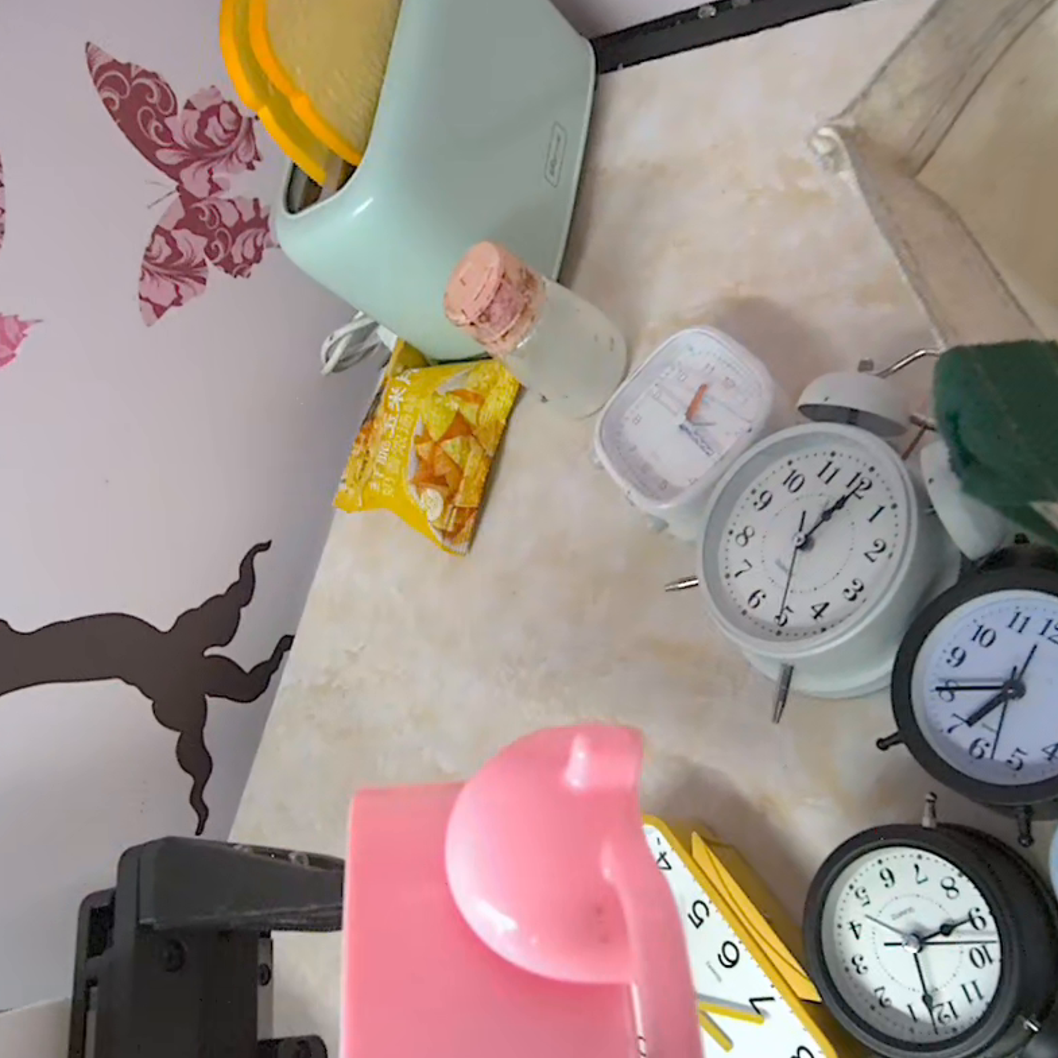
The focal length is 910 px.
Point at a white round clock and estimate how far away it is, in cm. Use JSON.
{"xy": [824, 562], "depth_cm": 40.4}
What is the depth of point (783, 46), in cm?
54.8
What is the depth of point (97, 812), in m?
0.757
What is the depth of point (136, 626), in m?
0.744
